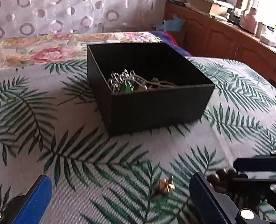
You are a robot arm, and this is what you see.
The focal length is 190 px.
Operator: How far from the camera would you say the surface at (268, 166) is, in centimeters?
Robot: 16.1 cm
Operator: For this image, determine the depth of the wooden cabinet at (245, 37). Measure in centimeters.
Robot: 124.7 cm
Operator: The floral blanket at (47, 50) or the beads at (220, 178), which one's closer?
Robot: The beads
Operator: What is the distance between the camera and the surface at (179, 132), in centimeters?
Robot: 22.2 cm
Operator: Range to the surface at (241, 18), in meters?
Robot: 1.464 m
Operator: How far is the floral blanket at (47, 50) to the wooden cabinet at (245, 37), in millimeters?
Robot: 1430 mm
